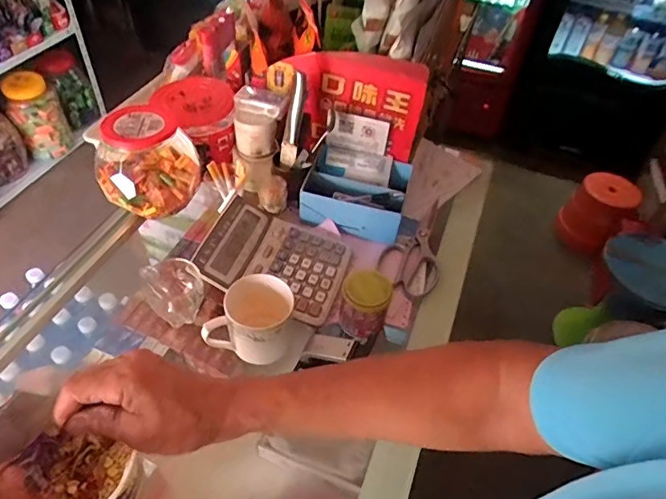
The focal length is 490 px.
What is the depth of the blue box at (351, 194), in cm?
77.8
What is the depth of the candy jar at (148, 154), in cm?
72.2
